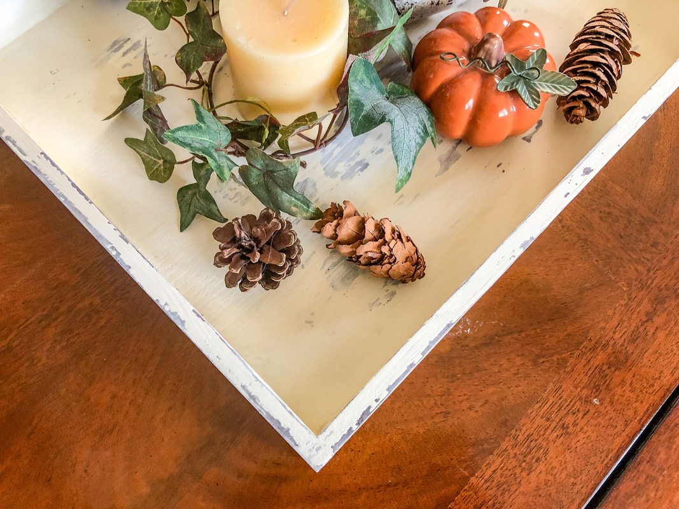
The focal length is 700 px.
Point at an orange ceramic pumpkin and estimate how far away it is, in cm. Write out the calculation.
Pixel: (473, 83)
Endpoints: (475, 145), (477, 11)
Size in pixels = √((477 - 475)² + (145 - 11)²) = 134 px
Physical size ≈ 7.9 cm
Depth = focal length × physical size / size in pixels = 700 × 7.9 / 134 = 41.3 cm
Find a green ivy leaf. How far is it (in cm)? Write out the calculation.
Pixel: (392, 112)
Endpoints: (353, 65), (418, 153)
Size in pixels = √((418 - 353)² + (153 - 65)²) = 109 px
Physical size ≈ 5.9 cm
Depth = focal length × physical size / size in pixels = 700 × 5.9 / 109 = 37.9 cm
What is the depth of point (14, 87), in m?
0.434
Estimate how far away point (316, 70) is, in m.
0.377
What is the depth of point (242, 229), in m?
0.392
